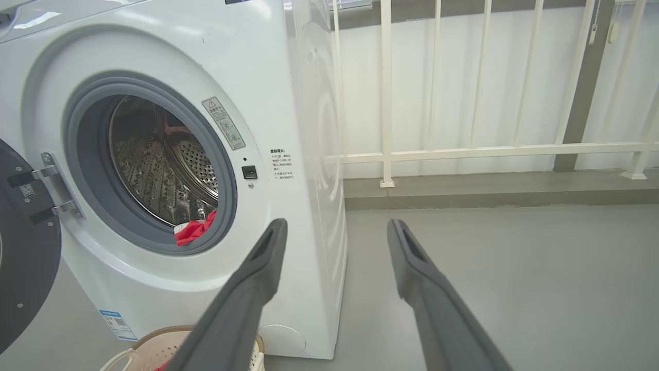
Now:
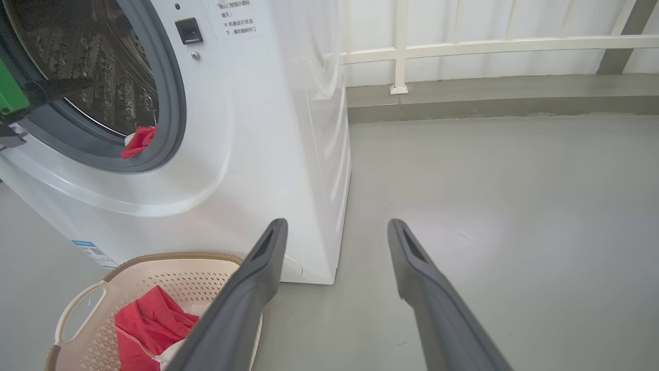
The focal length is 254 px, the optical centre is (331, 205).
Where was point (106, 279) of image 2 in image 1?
[133, 347]
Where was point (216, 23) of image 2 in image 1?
[269, 172]
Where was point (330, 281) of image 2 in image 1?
[330, 356]
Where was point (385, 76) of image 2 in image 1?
[375, 171]
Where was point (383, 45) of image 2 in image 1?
[373, 151]
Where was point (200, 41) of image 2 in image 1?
[255, 178]
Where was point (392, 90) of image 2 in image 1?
[381, 184]
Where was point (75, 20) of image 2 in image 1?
[142, 134]
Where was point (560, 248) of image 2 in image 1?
[528, 325]
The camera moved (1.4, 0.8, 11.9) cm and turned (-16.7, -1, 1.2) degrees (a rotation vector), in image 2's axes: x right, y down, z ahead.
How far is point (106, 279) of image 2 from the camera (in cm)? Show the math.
Same point in image 1: (133, 347)
Lens distortion: too large to triangulate
Depth ≈ 40.6 cm
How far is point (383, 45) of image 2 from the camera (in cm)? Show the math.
Same point in image 1: (373, 151)
Lens distortion: small
With the camera's turn undone = (373, 151) rotated by (16.7, 1, -1.2) degrees = (381, 65)
Disparity in y = 65 - 45 = 20 px
Pixels from centre = 65 - 205 = -140 px
Depth = (focal length × move down - pixels from centre × move ahead) / disparity = (254 × 0.8 - (-140) × 11.9) / 20 = (203.2 - (-1666)) / 20 = 1869.2 / 20 = 93.5 cm
